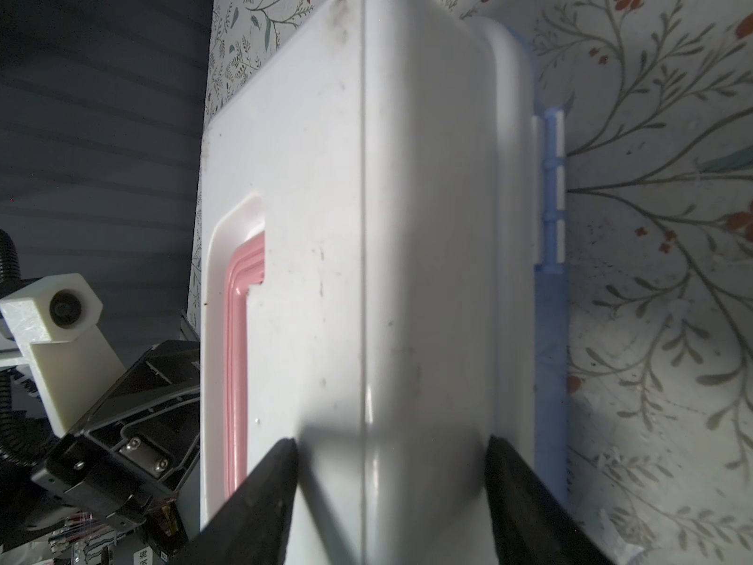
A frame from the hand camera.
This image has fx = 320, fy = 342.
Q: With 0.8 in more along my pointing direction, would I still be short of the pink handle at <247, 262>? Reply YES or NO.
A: YES
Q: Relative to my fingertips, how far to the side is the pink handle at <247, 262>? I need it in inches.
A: 2.2 left
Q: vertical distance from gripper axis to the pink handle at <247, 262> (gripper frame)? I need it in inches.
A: 1.4 up
